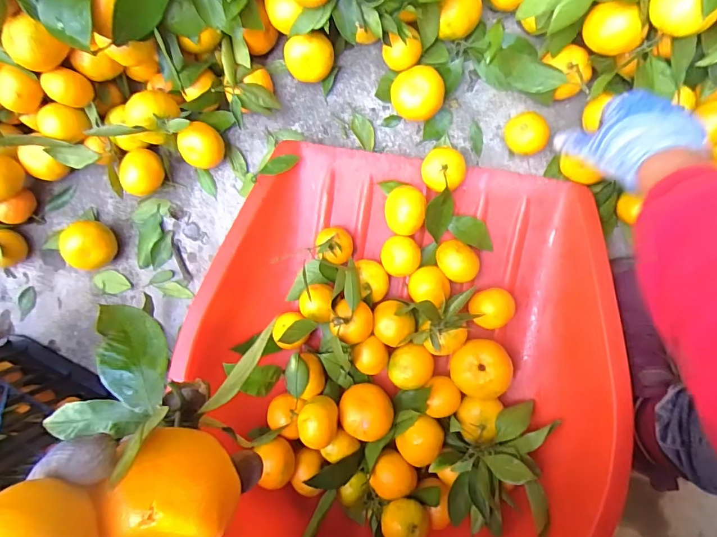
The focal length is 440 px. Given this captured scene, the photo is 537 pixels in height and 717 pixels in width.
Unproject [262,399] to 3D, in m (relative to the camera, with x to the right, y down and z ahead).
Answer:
(-0.124, 0.169, 0.562)

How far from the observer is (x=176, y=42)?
496 mm

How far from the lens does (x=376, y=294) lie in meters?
0.528

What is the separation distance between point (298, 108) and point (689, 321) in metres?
0.472

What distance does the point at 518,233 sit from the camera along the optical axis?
531mm

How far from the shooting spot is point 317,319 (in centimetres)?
52.8

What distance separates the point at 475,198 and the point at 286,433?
37.1 centimetres

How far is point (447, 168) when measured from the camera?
1.604ft

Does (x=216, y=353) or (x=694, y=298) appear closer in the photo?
(x=694, y=298)

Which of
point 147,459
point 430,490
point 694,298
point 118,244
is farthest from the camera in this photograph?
point 118,244

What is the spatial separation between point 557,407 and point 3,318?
0.768 metres

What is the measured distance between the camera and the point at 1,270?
0.624 meters

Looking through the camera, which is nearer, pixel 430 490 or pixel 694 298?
pixel 694 298

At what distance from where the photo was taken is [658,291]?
299 mm

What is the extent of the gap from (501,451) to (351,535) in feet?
0.686

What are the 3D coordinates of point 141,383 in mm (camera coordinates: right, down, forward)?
(-110, 58, 220)

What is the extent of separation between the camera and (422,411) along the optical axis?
516mm

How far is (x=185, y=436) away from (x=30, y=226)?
0.604 metres

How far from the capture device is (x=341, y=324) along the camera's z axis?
19.14 inches

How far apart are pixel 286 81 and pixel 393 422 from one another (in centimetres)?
45.3

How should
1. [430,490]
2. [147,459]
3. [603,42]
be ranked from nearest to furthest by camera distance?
[147,459]
[603,42]
[430,490]

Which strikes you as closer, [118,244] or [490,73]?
[490,73]

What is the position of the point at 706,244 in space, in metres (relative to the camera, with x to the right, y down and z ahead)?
(0.220, -0.016, 0.276)
